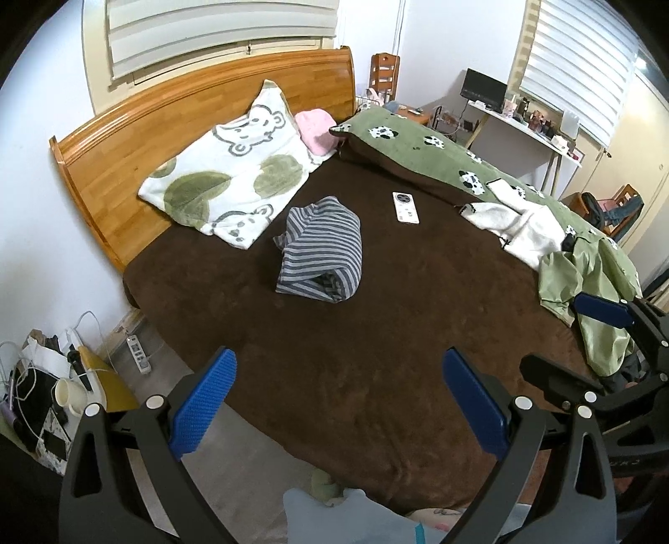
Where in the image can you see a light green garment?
(585, 288)

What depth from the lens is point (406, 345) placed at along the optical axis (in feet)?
1.863

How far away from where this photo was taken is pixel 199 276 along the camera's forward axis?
626mm

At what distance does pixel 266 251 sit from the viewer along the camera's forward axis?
2.296 feet

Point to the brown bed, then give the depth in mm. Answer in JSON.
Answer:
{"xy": [355, 356], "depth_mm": 544}

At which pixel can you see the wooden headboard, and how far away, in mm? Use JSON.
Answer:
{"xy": [188, 121], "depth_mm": 598}

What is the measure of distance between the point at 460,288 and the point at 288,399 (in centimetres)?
54.8

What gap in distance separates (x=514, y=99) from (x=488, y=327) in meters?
1.970

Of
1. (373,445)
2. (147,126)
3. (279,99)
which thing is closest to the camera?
(373,445)

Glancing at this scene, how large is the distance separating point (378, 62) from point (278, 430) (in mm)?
2147

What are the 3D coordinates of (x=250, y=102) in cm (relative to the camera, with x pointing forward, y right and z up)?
(76.0, -32.0, 65.8)

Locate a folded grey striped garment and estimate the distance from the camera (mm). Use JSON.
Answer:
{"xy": [322, 250], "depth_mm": 587}

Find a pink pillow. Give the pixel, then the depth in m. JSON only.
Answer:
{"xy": [316, 133], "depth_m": 0.997}

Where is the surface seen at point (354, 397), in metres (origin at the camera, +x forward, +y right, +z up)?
(0.485, 0.038, -0.246)

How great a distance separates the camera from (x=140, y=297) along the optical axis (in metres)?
0.566

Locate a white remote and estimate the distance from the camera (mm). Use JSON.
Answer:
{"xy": [405, 208], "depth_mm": 868}

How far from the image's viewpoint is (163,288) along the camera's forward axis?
592 mm

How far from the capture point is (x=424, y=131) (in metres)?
0.967

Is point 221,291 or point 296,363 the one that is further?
point 221,291

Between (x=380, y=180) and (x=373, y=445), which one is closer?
(x=373, y=445)

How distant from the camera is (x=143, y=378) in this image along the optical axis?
807mm

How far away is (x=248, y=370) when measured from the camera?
0.502 m

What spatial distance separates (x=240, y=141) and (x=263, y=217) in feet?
0.939
